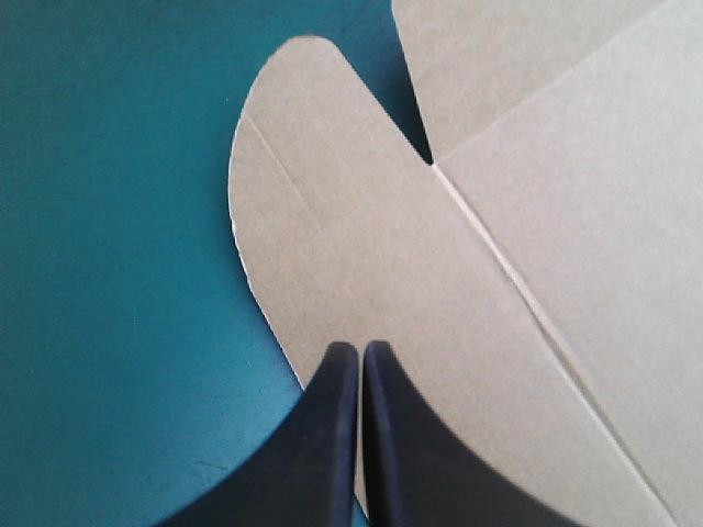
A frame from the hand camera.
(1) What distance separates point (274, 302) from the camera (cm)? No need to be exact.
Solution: About 25 cm.
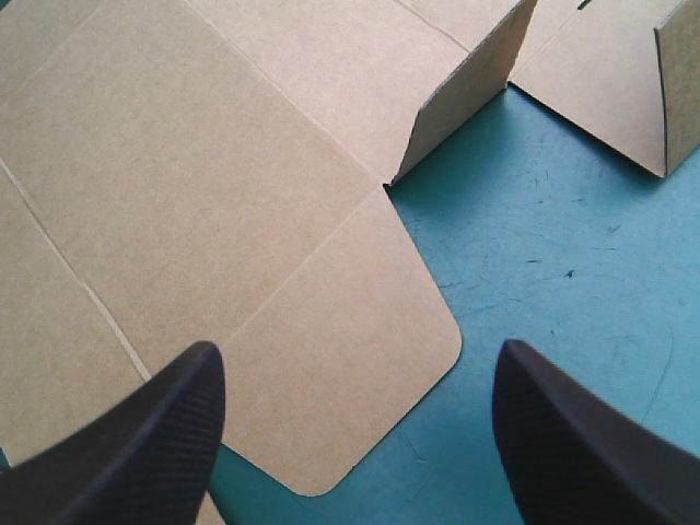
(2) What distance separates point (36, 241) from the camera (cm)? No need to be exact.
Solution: About 37 cm.
